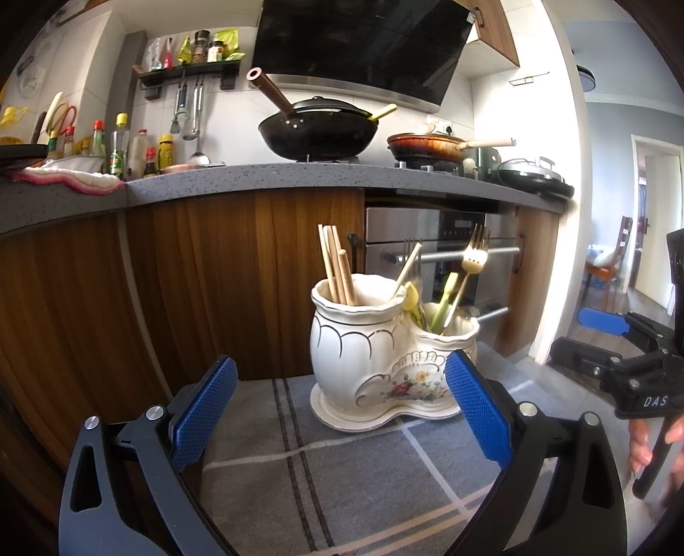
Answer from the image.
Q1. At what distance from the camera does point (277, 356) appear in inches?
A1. 21.1 inches

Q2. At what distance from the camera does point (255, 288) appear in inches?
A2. 18.7 inches

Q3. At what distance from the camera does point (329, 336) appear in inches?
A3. 8.4 inches

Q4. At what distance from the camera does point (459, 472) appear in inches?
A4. 7.3 inches

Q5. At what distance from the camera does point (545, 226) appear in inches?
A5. 32.6 inches

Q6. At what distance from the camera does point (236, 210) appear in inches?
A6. 16.4 inches

